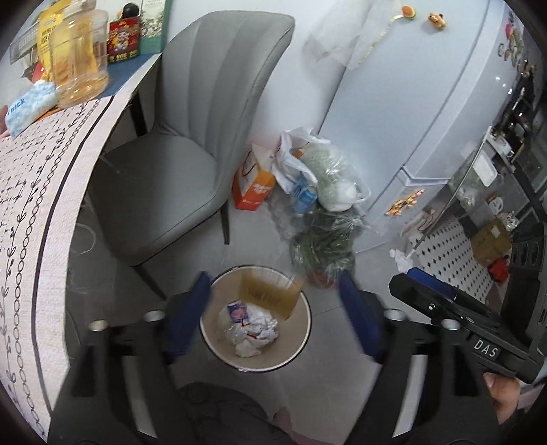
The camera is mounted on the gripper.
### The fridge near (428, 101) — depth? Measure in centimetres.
Roughly 43.3 cm.

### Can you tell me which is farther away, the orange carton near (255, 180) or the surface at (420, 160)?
That's the orange carton near (255, 180).

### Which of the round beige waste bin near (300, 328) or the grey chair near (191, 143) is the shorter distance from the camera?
The round beige waste bin, I think.

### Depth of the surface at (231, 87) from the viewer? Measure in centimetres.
About 42.8 cm from the camera.

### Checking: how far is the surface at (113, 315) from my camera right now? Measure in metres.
I'd estimate 0.632 m.

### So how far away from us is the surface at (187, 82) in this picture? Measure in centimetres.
Close to 52.1 cm.

